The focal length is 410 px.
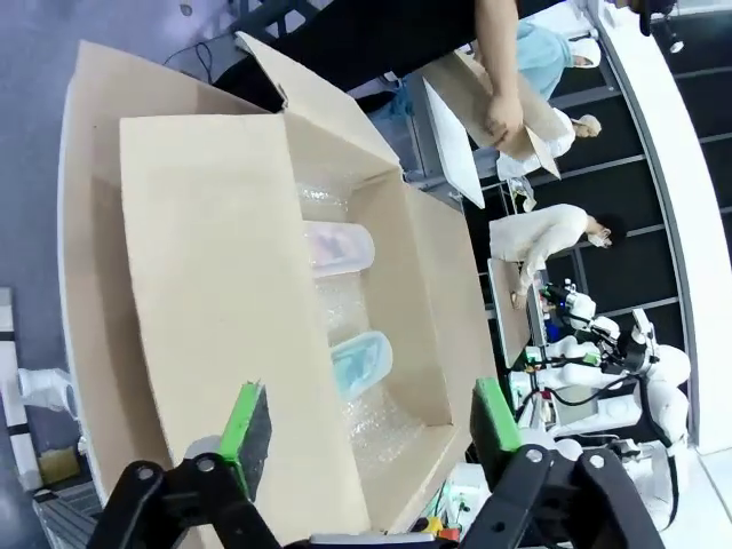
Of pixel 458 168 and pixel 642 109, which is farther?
pixel 642 109

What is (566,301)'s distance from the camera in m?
2.204

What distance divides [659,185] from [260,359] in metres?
5.235

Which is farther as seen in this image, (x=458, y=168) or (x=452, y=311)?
(x=458, y=168)

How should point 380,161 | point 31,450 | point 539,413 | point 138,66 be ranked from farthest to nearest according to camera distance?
point 539,413 > point 31,450 > point 380,161 > point 138,66

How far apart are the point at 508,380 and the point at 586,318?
562 millimetres

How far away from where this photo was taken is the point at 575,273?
4752 mm

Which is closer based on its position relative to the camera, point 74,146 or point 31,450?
point 74,146

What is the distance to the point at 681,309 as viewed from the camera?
3972 mm

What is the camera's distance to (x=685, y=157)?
360.5 centimetres

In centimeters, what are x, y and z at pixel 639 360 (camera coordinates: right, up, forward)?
(63.9, -18.6, 80.6)

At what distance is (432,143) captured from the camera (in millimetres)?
1349

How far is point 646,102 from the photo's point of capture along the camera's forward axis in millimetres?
3762

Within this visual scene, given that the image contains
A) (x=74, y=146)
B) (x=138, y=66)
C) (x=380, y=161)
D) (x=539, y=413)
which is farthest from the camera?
(x=539, y=413)

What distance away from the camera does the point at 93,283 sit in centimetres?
24.2

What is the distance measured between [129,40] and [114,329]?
5.113 feet

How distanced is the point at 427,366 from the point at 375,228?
0.646 feet

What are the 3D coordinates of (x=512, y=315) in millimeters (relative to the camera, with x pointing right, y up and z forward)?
(916, -212, 2452)

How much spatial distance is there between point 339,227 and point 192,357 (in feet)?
0.927

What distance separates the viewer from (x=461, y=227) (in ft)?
3.950

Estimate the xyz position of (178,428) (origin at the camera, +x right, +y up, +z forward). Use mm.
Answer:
(-113, -90, 226)

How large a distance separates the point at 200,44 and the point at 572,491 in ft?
6.668

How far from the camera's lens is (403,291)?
0.546m
